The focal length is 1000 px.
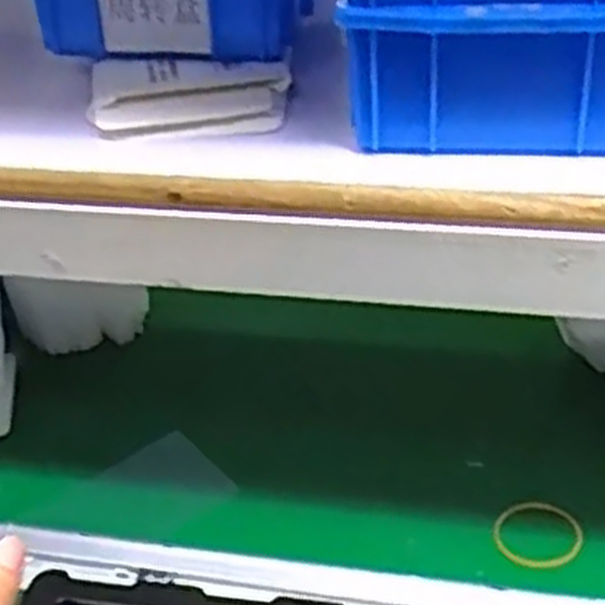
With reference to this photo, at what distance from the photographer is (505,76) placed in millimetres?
378

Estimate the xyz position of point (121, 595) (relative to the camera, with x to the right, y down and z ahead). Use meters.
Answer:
(-0.089, 0.144, 0.490)

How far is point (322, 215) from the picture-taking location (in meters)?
0.399

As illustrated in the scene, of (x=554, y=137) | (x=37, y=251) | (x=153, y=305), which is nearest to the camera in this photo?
(x=554, y=137)

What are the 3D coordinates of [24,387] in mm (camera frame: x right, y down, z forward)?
(-183, 56, 655)

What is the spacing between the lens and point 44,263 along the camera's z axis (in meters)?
0.448

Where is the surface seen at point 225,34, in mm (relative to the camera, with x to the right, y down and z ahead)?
(-35, -123, 454)

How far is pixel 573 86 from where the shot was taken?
1.226ft

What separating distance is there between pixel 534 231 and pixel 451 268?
1.74 inches

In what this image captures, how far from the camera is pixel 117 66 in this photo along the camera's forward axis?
47.0 cm

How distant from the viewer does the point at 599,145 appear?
0.389m

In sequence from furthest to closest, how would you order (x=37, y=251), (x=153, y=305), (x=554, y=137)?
1. (x=153, y=305)
2. (x=37, y=251)
3. (x=554, y=137)

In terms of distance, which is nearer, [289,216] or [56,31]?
[289,216]

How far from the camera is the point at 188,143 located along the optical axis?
434mm

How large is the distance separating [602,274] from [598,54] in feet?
0.271

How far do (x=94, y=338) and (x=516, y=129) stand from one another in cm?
38.7

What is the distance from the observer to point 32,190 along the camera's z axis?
0.419m

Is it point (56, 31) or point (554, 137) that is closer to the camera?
point (554, 137)

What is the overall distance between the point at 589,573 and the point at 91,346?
357 millimetres

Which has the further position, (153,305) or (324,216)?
(153,305)

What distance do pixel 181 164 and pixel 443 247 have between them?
0.121 metres

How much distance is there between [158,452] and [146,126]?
0.773 ft

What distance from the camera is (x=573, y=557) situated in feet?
1.756
